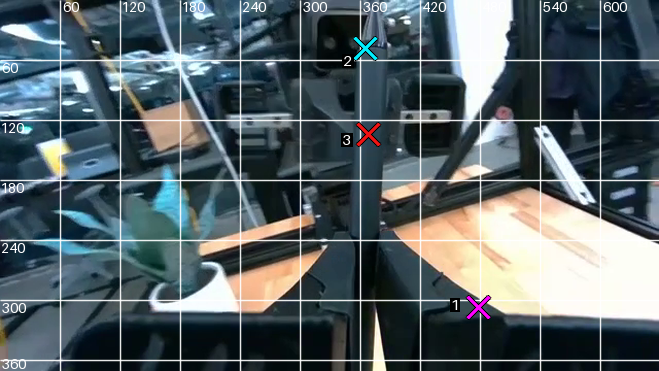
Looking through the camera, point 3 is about 10 cm away.
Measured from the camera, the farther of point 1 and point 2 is point 2.
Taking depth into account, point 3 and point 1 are 5 cm apart.
